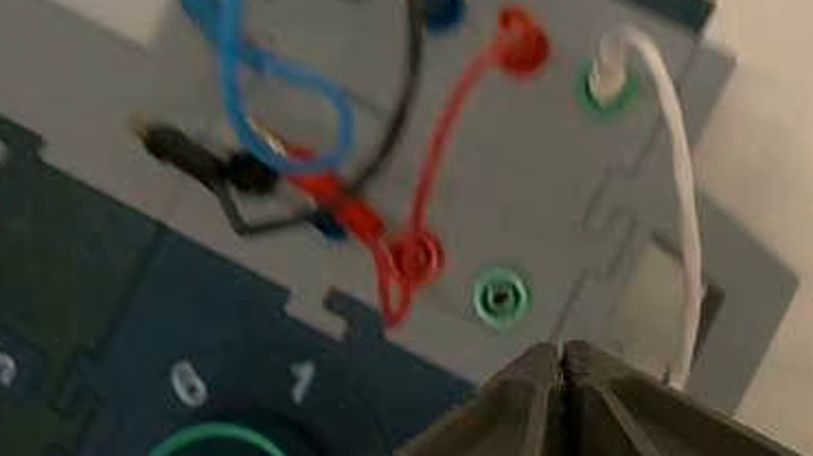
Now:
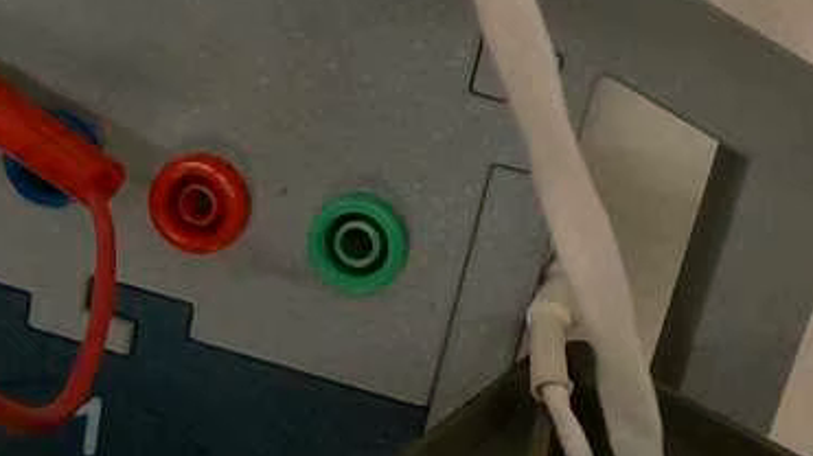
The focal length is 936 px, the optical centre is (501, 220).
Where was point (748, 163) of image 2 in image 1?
[724, 296]
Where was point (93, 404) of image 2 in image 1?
[308, 367]
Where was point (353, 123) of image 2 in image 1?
[514, 229]
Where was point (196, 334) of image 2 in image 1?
[386, 335]
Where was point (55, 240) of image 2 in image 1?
[319, 263]
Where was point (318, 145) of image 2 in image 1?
[491, 238]
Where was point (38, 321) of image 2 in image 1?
[290, 309]
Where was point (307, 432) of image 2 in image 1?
[439, 407]
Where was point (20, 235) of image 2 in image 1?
[297, 255]
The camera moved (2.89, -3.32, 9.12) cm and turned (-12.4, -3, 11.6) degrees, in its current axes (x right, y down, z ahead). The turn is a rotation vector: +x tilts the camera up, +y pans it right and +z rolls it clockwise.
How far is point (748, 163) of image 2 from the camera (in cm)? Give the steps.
Match in image 1: (724, 296)
Lens distortion: small
Without the rotation = (724, 296) rotated by (12.4, 3, -11.6) degrees = (769, 41)
Shift in y = 41 - 163 = -122 px
Pixels from centre = 41 - 220 = -179 px
Depth = (focal length * move down - pixels from centre * move ahead) / shift = (936 * (-3.32) - (-179) * 9.12) / (-122) = (-3107.52 - (-1632.48)) / (-122) = -1475.04 / (-122) = 12.1 cm
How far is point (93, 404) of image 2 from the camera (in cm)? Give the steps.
Match in image 1: (308, 367)
Lens distortion: small
Without the rotation = (308, 367) rotated by (12.4, 3, -11.6) degrees = (373, 194)
Shift in x = 373 - 93 = 280 px
Pixels from centre = 373 - 501 = -128 px
Depth = (focal length * move right - pixels from centre * move ahead) / shift = (936 * 2.89 - (-128) * 9.12) / 280 = (2705.04 - (-1167.36)) / 280 = 3872.4 / 280 = 13.8 cm
